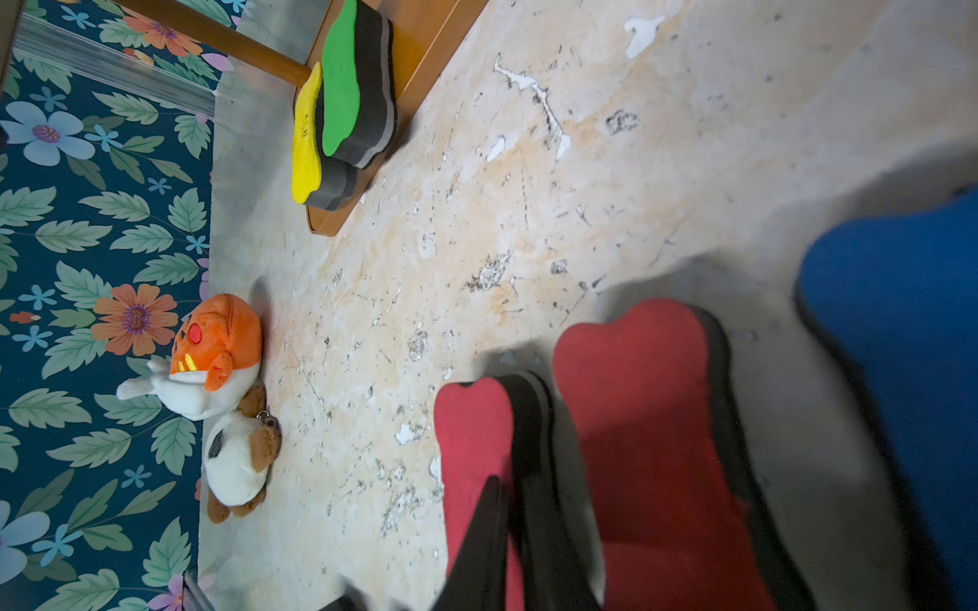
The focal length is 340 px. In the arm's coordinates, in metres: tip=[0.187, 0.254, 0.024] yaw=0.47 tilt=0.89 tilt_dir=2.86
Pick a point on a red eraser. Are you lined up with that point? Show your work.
Red eraser: at (470, 439)
Spot straight below the gripper: (548, 470)
Error right in the image ~ -0.012 m
Error up in the image ~ 0.012 m
Image right, in the arm's axes = (cos(yaw), sin(yaw)) = (cos(0.47), sin(0.47)) = (0.892, 0.453)
Image up, in the arm's axes = (-sin(yaw), cos(yaw)) = (-0.453, 0.892)
Move = error right * image right + error up * image up = -0.012 * (0.892, 0.453) + 0.012 * (-0.453, 0.892) = (-0.016, 0.005) m
Target = tip + move = (0.187, 0.254) + (-0.016, 0.005) = (0.171, 0.259) m
Length of the move = sqrt((-0.016)**2 + 0.005**2) = 0.017 m
Lined up (within 0.02 m)? 0.017 < 0.02, so yes
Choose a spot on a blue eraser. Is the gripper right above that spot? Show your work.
Blue eraser: at (900, 344)
Spot straight below the gripper: (548, 470)
Error right in the image ~ 0.075 m
Error up in the image ~ 0.040 m
Image right, in the arm's axes = (cos(yaw), sin(yaw)) = (cos(0.47), sin(0.47)) = (0.892, 0.453)
Image up, in the arm's axes = (-sin(yaw), cos(yaw)) = (-0.453, 0.892)
Move = error right * image right + error up * image up = 0.075 * (0.892, 0.453) + 0.040 * (-0.453, 0.892) = (0.049, 0.070) m
Target = tip + move = (0.187, 0.254) + (0.049, 0.070) = (0.236, 0.324) m
Length of the move = sqrt(0.049**2 + 0.070**2) = 0.085 m
Lined up (within 0.02 m)? 0.085 >= 0.02, so no
